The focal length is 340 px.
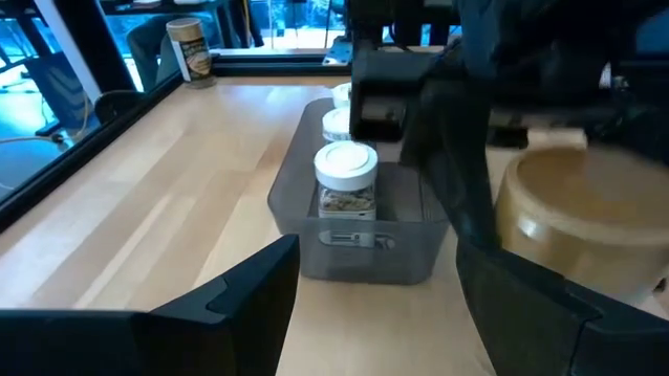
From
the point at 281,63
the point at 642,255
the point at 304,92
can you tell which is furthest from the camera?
the point at 281,63

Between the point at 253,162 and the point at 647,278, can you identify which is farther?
the point at 253,162

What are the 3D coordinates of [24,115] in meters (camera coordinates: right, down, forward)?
(-2.442, -0.570, 2.679)

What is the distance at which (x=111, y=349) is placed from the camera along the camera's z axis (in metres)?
0.036

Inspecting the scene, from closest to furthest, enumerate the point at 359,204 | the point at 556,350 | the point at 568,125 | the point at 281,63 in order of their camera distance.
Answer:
the point at 556,350 → the point at 568,125 → the point at 359,204 → the point at 281,63

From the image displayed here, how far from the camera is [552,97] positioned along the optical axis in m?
0.155

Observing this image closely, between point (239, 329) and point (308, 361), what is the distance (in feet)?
0.671

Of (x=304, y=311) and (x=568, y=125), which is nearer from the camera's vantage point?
(x=568, y=125)

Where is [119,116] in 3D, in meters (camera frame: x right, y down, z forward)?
(-0.336, -0.111, 0.530)

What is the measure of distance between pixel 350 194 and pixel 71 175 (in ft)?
1.346

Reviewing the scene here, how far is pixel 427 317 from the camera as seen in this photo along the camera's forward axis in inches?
10.27

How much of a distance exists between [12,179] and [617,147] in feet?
9.163

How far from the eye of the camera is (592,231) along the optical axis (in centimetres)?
11.0

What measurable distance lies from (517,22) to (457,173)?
2.58 inches

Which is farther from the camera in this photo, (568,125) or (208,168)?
(208,168)

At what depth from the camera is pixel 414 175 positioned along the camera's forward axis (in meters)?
0.396

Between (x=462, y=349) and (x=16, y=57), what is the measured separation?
13.780 feet

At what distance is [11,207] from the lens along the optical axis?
1.242ft

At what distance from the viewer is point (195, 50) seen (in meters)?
0.611

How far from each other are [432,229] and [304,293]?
0.400ft

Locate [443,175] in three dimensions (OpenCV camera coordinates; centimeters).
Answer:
(5.2, -0.6, 16.1)

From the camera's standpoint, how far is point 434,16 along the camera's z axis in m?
0.878

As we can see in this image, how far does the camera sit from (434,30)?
907 mm
